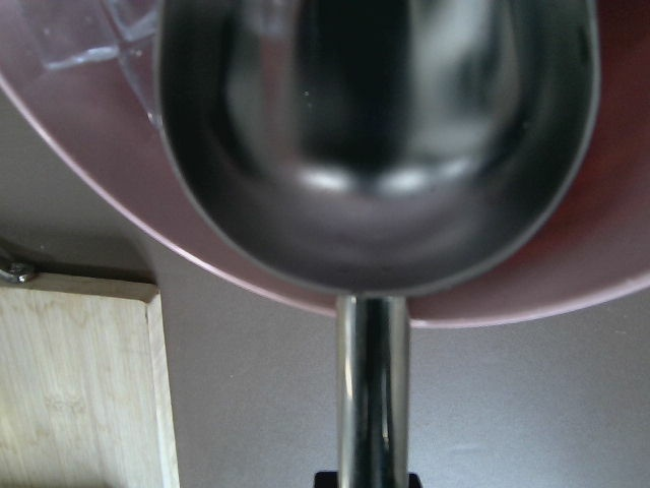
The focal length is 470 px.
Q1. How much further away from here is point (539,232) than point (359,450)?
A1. 2.3 cm

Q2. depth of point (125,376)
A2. 23.9 cm

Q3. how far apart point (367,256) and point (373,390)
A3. 3.1 cm

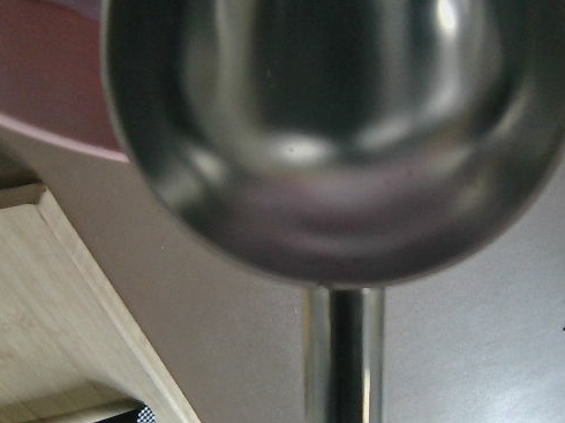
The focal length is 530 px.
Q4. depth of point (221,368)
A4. 35.4 cm

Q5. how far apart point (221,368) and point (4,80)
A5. 25.8 cm

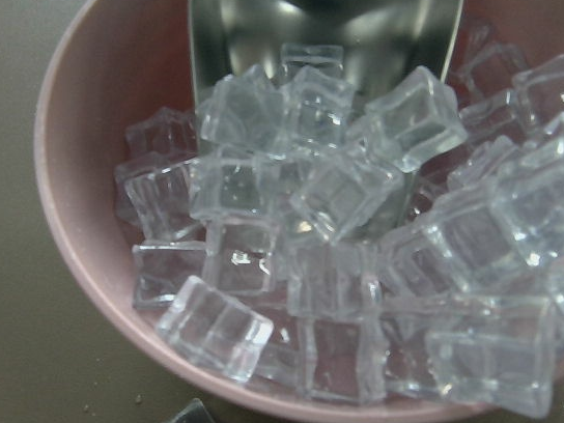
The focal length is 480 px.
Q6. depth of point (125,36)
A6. 20.7 cm

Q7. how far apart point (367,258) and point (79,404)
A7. 15.7 cm

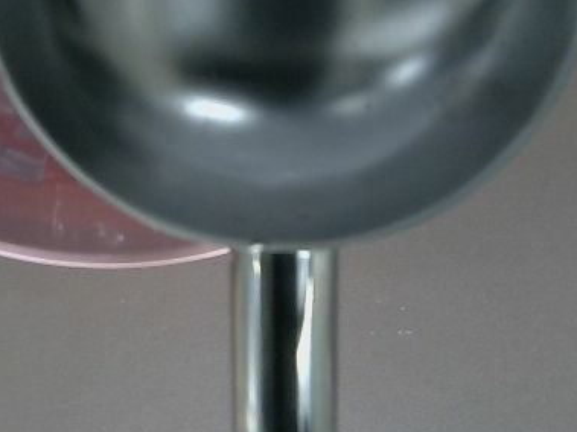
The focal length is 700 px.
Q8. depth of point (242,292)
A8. 11.0 cm

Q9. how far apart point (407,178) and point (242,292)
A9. 3.5 cm

